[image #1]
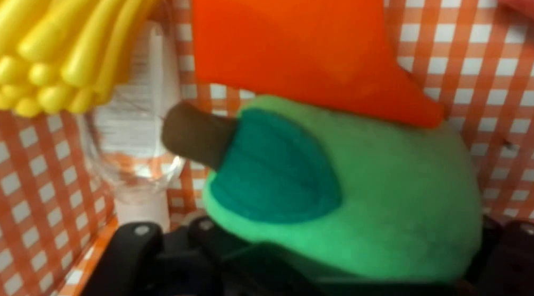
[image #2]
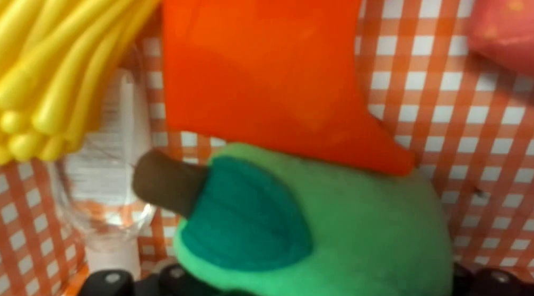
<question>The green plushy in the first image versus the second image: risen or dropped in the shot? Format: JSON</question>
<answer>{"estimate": "risen"}</answer>
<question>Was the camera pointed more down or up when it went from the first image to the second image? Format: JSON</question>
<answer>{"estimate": "up"}</answer>
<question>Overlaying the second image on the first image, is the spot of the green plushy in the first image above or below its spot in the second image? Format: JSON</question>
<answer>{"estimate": "above"}</answer>
